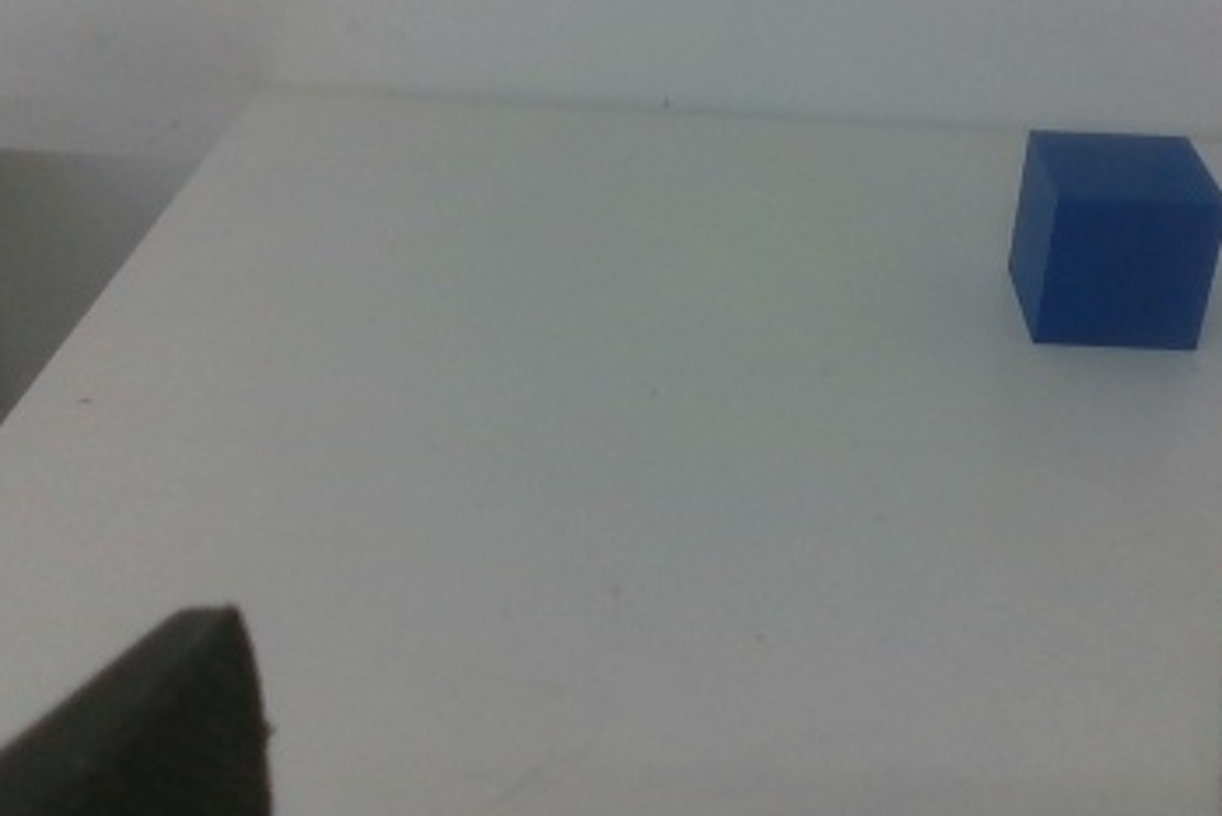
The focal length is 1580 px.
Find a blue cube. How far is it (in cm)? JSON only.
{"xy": [1118, 215], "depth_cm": 46.3}
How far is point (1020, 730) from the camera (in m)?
0.35
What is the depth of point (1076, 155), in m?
0.49
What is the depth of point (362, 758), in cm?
33.6
